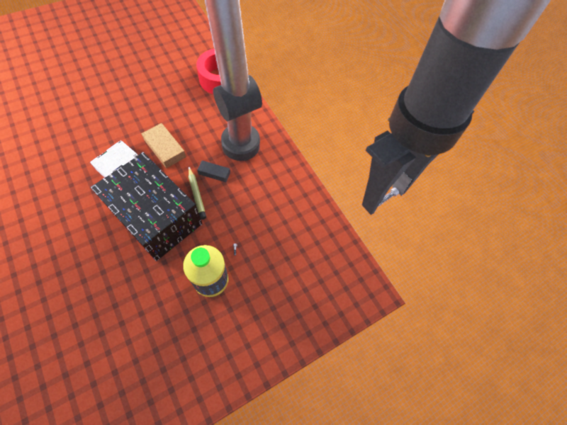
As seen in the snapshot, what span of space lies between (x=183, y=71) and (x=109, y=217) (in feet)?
1.448

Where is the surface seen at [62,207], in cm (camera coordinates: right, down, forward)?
(-46.7, -1.0, 73.9)

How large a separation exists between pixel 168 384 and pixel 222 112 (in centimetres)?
51.4

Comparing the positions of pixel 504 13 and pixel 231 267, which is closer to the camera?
pixel 504 13

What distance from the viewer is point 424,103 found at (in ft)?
0.830

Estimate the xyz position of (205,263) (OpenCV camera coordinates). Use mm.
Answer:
(-125, 83, 564)

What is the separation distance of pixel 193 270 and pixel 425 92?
45.2 cm

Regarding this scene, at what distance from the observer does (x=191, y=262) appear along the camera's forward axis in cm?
58.0

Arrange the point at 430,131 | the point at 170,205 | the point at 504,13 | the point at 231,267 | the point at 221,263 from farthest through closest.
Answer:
the point at 231,267, the point at 170,205, the point at 221,263, the point at 430,131, the point at 504,13

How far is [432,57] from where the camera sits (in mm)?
231

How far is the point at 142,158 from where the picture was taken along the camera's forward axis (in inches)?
27.37

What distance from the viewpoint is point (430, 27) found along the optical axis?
7.439ft

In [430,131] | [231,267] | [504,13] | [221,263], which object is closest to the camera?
[504,13]

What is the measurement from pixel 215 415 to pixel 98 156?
0.576 meters

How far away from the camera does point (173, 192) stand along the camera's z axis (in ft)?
2.188

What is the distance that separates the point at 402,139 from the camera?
0.935ft

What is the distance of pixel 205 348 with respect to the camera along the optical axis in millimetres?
639

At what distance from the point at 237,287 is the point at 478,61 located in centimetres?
57.4

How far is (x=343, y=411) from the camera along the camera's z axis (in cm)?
128.4

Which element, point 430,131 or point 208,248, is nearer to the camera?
point 430,131

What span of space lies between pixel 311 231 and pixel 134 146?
0.458 meters

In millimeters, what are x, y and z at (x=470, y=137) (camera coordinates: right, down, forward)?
(1007, -403, 1890)
